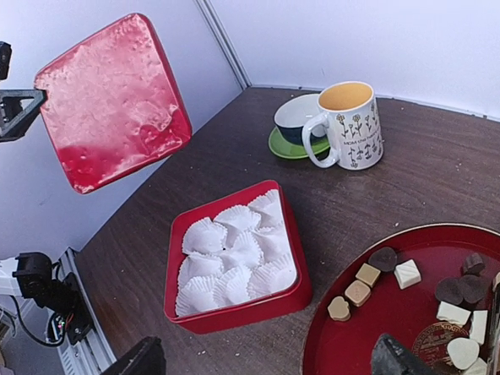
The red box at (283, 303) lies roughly 23.1 cm from the fingertips.
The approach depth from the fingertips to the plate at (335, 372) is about 10.6 cm.
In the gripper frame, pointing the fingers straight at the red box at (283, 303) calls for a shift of 2.3 cm right and 14.6 cm down.
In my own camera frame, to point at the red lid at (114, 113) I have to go up.
